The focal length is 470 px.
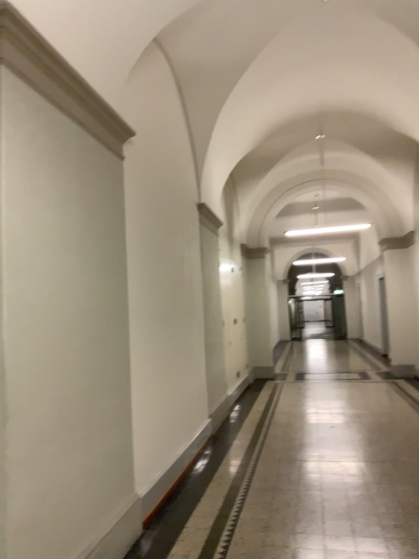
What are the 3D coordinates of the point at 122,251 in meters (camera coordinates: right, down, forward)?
(-0.66, -0.17, 3.56)

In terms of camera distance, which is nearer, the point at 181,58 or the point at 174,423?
the point at 174,423

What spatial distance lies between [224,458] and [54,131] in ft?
11.8

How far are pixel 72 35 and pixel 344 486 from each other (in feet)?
13.2

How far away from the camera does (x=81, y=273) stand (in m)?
2.78

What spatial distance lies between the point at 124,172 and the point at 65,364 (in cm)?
168

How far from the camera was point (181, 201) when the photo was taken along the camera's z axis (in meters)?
4.66

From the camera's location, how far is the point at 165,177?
4680 mm

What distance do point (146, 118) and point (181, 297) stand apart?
67.6 inches

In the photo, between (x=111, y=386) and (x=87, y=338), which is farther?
(x=111, y=386)

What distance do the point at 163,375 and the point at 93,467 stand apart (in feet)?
4.68

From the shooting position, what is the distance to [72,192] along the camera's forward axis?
274cm

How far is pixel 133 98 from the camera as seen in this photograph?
392cm

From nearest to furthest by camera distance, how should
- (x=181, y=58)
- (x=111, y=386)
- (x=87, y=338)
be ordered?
(x=87, y=338) < (x=111, y=386) < (x=181, y=58)

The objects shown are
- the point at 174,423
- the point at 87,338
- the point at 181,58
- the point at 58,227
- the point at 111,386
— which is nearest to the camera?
the point at 58,227

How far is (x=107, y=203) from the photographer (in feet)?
10.8

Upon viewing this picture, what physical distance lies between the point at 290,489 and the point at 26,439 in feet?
8.35

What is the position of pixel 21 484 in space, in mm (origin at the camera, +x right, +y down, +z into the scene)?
(-860, 973, 2143)

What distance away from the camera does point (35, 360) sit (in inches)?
89.8

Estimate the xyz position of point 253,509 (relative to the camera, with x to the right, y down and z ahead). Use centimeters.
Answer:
(34, 181, 358)

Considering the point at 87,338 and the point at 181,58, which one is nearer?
the point at 87,338

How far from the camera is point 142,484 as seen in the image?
370cm

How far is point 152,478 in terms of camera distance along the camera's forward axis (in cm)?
376
